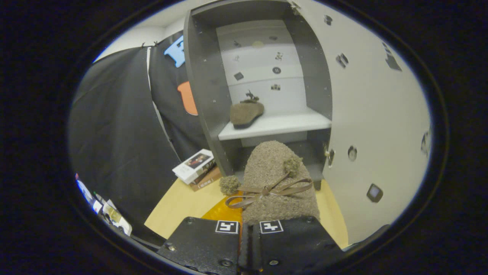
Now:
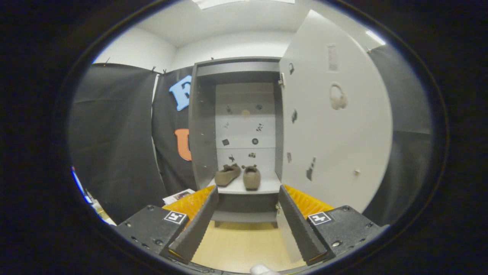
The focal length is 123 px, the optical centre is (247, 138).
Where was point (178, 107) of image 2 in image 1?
[177, 64]
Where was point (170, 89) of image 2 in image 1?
[165, 52]
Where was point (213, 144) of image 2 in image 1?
[223, 81]
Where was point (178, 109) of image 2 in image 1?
[177, 66]
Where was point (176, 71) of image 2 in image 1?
[168, 38]
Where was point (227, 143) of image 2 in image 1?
[241, 76]
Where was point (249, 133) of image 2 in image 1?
[267, 63]
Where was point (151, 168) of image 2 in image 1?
[158, 137]
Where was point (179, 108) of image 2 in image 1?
[178, 65]
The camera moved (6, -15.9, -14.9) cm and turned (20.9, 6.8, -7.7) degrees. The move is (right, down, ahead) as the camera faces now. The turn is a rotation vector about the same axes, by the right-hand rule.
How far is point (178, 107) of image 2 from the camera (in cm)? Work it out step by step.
Match in image 1: (177, 64)
Lens distortion: too large to triangulate
Depth ≈ 98.1 cm
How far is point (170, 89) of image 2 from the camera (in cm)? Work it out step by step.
Match in image 1: (165, 52)
Lens distortion: too large to triangulate
Depth ≈ 98.6 cm
